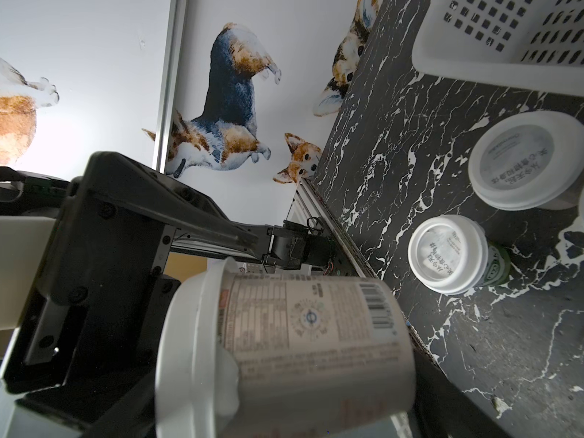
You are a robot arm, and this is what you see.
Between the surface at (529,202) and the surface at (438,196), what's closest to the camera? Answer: the surface at (529,202)
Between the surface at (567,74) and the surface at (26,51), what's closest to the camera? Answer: the surface at (567,74)
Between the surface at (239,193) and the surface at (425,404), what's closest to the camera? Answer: the surface at (425,404)
